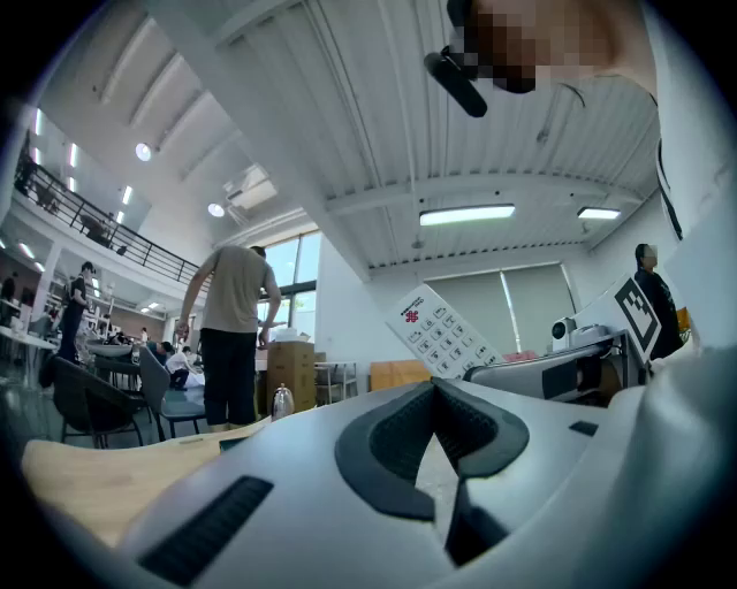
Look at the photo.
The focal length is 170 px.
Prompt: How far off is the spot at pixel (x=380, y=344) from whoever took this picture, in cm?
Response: 330

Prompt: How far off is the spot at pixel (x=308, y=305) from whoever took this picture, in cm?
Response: 420

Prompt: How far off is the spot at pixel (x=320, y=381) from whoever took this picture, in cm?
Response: 264

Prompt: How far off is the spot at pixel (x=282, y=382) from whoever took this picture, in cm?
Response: 202

